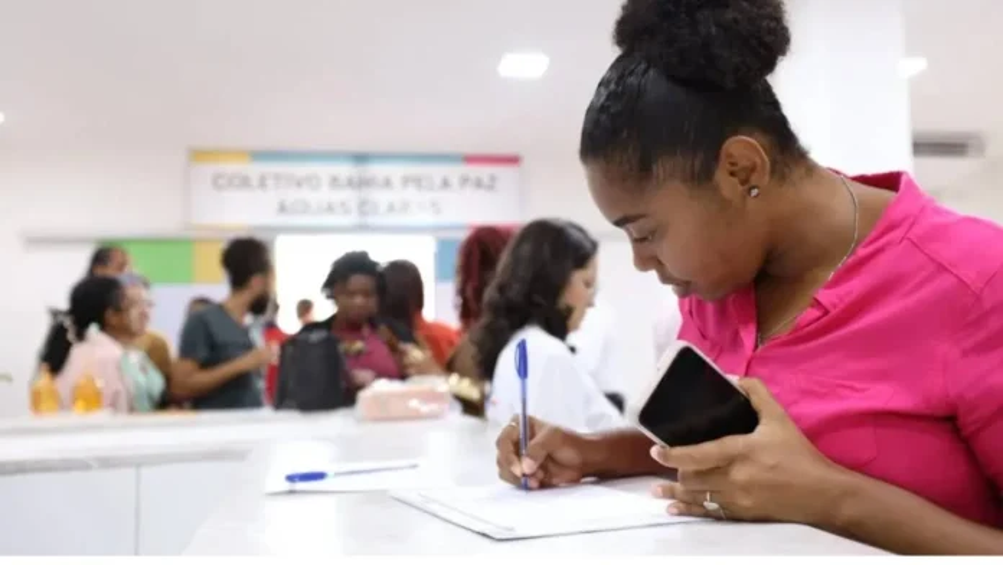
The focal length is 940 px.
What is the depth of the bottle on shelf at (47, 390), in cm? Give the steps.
Opposite edges: (43, 366), (46, 414)
Real span across the view ≈ 12.9 cm
Span in pixels = √((46 − 43)² + (414 − 366)²) = 48 px
Distance = focal length × real span / span in pixels = 940 × 12.9 / 48 = 252.6 cm
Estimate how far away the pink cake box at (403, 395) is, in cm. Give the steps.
Opposite edges: (355, 404), (452, 397)
Real span across the view ≈ 22.9 cm
Span in pixels = √((452 − 355)² + (404 − 397)²) = 97 px
Distance = focal length × real span / span in pixels = 940 × 22.9 / 97 = 221.9 cm
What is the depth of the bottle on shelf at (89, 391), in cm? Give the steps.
Opposite edges: (87, 373), (87, 413)
Real span across the view ≈ 10.5 cm
Span in pixels = 413 − 373 = 40 px
Distance = focal length × real span / span in pixels = 940 × 10.5 / 40 = 246.8 cm
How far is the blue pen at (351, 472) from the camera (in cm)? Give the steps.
Opposite edges: (284, 478), (418, 465)
Real span across the view ≈ 16.1 cm
Span in pixels = √((418 − 284)² + (478 − 465)²) = 135 px
Distance = focal length × real span / span in pixels = 940 × 16.1 / 135 = 112.1 cm
